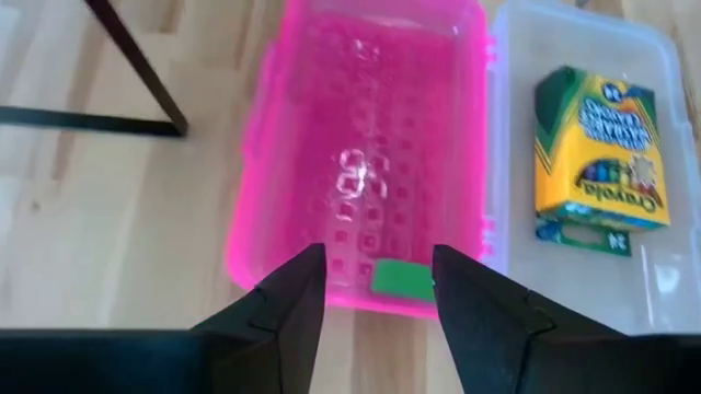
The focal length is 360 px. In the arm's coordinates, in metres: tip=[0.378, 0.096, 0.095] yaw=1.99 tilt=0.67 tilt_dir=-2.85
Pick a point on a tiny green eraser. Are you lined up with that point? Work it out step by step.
Tiny green eraser: pixel (400, 278)
Spot straight below the gripper: (354, 287)
Offset right in the image ≈ 0.026 m
Offset up in the image ≈ 0.005 m
Image right, in the arm's axes = (cos(yaw), sin(yaw)) = (cos(1.99), sin(1.99)) = (-0.407, 0.913)
Image up, in the arm's axes = (-sin(yaw), cos(yaw)) = (-0.913, -0.407)
Move = offset right × image right + offset up × image up = 0.026 × (-0.407, 0.913) + 0.005 × (-0.913, -0.407) = (-0.015, 0.022) m
Goal = tip + move = (0.378, 0.096) + (-0.015, 0.022) = (0.363, 0.118) m
Distance to move = √((-0.015)² + 0.022²) = 0.027 m
Lined up (within 0.02 m)? 0.027 ≥ 0.02, so no
